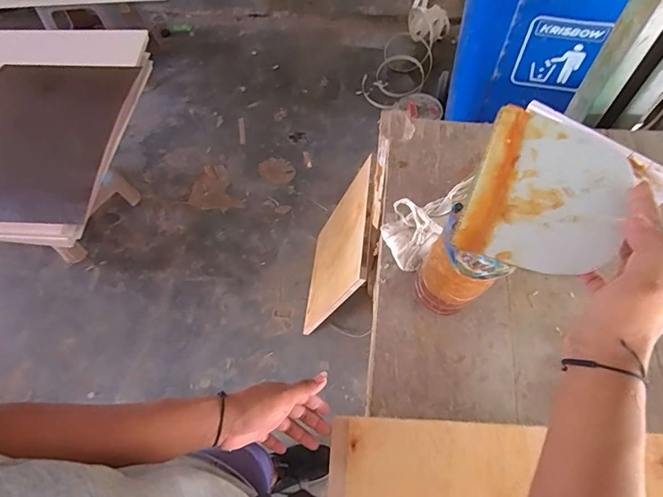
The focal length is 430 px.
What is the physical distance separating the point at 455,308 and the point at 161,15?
236.6cm

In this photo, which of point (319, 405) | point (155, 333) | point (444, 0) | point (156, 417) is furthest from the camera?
point (444, 0)

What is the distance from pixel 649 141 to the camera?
2.581 feet

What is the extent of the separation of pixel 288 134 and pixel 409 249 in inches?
55.41

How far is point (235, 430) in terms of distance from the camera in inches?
17.89

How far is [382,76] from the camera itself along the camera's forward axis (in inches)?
81.60

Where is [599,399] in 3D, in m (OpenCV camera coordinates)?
(0.168, 0.095, 0.269)

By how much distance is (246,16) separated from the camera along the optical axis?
92.16 inches

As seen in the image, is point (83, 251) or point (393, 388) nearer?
point (393, 388)

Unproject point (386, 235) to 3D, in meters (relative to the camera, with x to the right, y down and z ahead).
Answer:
(0.086, -0.021, 0.682)

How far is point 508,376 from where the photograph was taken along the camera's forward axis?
60.0 cm

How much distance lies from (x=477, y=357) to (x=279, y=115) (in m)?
1.643

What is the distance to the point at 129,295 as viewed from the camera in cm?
159.1

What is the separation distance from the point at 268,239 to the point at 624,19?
1.242 m

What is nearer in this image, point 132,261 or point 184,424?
point 184,424

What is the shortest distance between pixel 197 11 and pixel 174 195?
1165 mm

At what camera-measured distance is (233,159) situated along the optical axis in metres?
1.862

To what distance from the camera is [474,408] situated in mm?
584

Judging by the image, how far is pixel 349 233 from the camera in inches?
48.46

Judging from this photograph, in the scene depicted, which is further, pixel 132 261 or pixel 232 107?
pixel 232 107

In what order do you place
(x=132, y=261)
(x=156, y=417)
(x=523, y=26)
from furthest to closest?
1. (x=132, y=261)
2. (x=523, y=26)
3. (x=156, y=417)

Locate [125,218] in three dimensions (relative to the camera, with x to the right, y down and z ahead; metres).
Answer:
(-0.812, -0.117, 1.731)

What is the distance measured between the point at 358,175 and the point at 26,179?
846 millimetres
